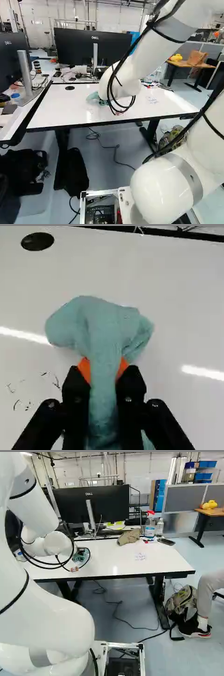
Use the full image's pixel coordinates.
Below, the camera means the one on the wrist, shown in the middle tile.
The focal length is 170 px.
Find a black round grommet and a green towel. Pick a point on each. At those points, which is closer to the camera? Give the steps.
Black round grommet: pixel (37, 241), depth ≈ 46.4 cm
Green towel: pixel (99, 329), depth ≈ 14.3 cm
Comparison: 14.3 < 46.4
Closer to the camera: green towel
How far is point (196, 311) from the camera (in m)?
0.339
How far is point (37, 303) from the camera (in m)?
0.349
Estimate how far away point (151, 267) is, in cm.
40.9
